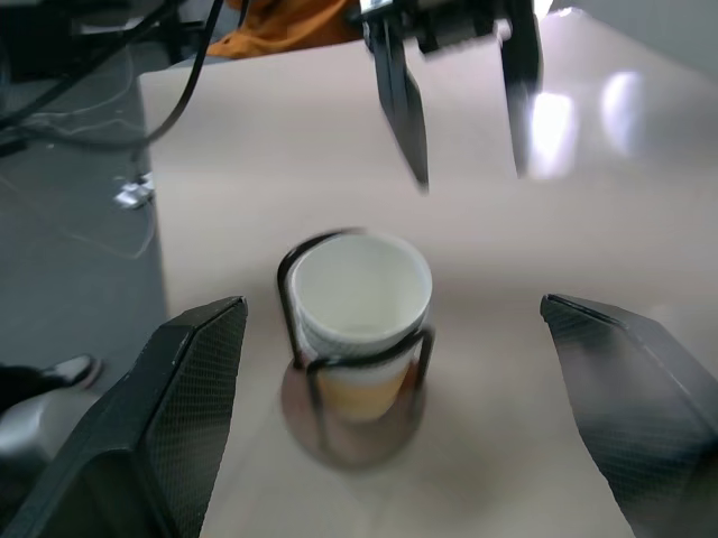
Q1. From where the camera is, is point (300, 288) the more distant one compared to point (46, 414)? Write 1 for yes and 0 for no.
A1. 0

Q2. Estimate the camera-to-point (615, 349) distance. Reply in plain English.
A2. Close to 7.5 centimetres.

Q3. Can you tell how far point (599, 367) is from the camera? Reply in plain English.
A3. I'd estimate 8.0 centimetres.

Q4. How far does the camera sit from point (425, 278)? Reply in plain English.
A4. Point (425, 278) sits about 21.7 centimetres away.

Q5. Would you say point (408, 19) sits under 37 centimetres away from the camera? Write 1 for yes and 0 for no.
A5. 1

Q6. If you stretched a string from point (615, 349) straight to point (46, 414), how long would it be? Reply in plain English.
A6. Roughly 48.0 centimetres in a straight line.

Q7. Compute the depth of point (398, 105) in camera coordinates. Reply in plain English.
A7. Maybe 20.0 centimetres.

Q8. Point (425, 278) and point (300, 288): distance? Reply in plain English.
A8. About 6.1 centimetres apart.

